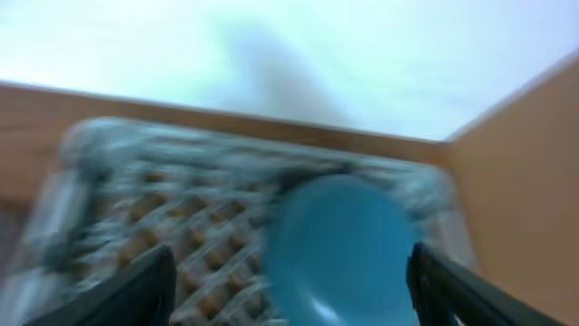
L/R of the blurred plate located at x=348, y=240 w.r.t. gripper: right
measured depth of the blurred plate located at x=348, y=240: 338 millimetres
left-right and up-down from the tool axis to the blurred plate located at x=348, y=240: right: 70 millimetres, down: 151 millimetres
